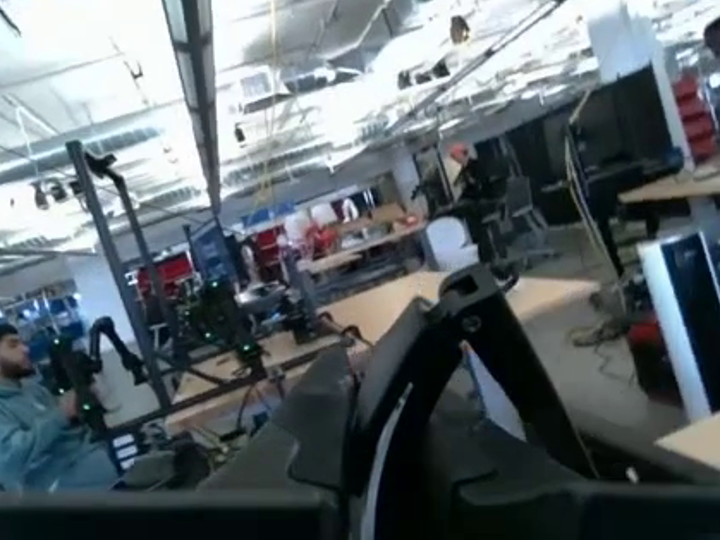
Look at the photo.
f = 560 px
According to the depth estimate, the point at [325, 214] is 16.0 feet from the camera.
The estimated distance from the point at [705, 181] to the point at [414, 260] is 7.5 feet.
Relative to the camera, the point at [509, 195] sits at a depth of 15.0 feet.
